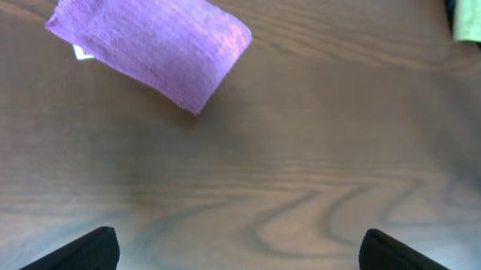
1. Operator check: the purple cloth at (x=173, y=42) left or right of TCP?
left
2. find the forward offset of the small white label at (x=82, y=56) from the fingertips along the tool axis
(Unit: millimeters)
195 mm
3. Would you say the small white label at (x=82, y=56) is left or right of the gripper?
left
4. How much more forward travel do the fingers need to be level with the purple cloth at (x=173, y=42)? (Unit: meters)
0.196 m
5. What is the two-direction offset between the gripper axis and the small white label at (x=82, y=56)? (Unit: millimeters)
left 147 mm; up 40 mm
